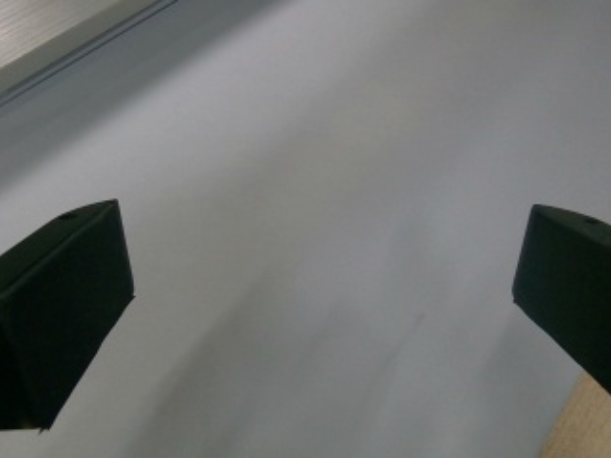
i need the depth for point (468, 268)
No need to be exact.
139 millimetres

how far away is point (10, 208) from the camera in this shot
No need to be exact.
153 millimetres

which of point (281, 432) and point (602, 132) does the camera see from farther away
Point (602, 132)

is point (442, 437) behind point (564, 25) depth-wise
No

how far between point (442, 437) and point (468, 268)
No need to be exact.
54 millimetres

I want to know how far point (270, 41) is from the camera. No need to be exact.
203 millimetres

